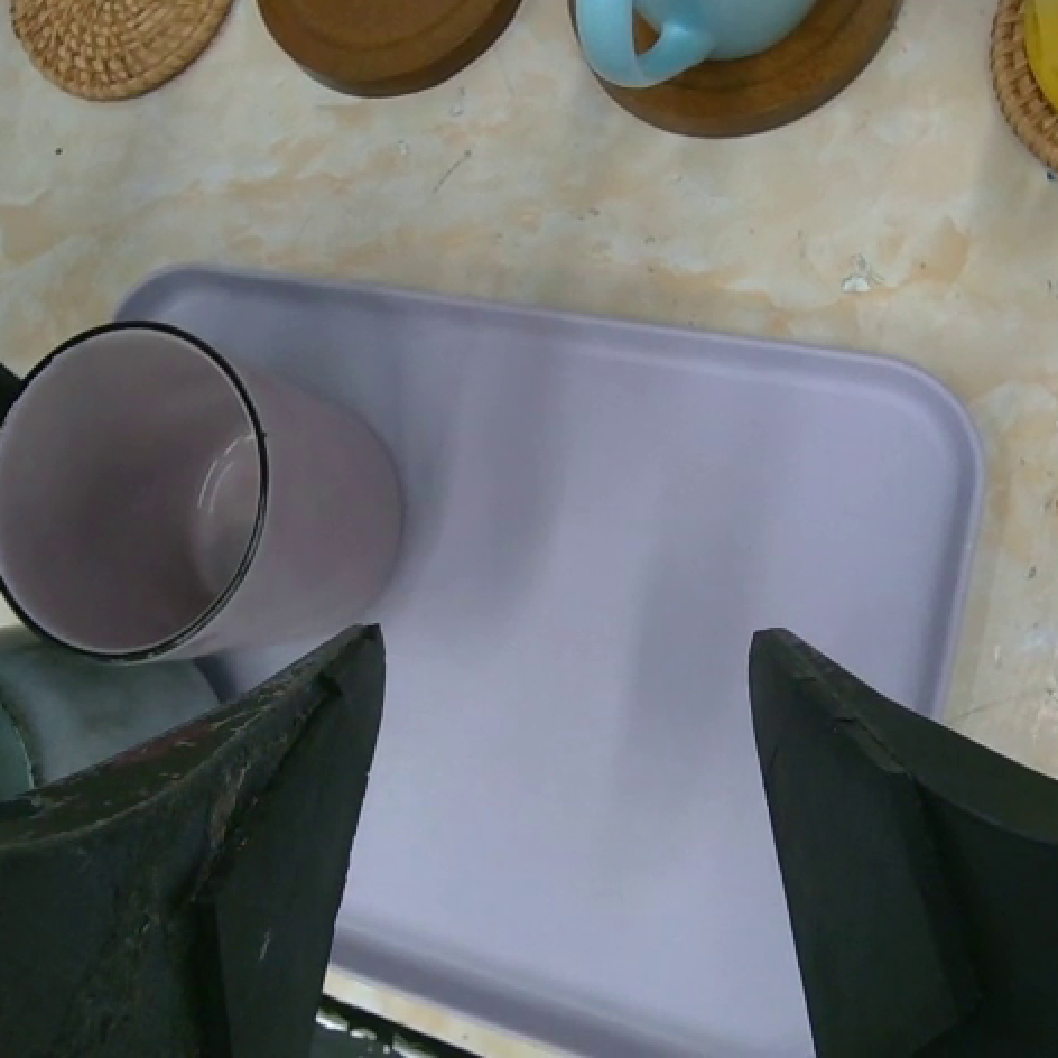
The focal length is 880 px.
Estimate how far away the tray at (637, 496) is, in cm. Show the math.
Physical size: about 22.3 cm
Edge pixels: (466, 1015), (563, 315)
Size in pixels = sqrt((563 - 466)^2 + (1015 - 315)^2) = 707 px
Distance from the camera = focal length * physical size / size in pixels = 880 * 22.3 / 707 = 27.8 cm
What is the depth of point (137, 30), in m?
0.34
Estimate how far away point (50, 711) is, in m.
0.23
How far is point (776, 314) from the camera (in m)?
0.28
